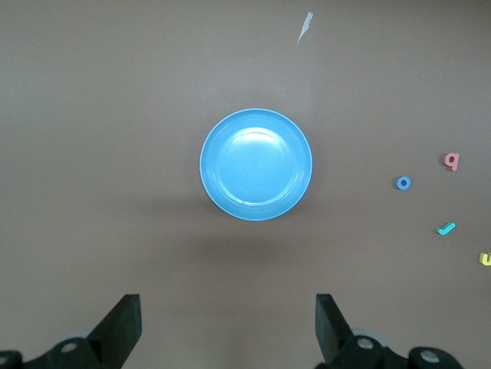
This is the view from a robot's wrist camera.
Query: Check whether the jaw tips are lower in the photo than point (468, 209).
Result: Yes.
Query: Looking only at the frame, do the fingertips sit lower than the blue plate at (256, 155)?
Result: Yes.
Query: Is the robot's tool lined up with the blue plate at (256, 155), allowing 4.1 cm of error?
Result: No.
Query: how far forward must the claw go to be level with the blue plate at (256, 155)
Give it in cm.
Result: About 38.5 cm.
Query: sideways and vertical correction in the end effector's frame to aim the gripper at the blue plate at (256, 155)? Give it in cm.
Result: 2.5 cm right, then 8.7 cm up.
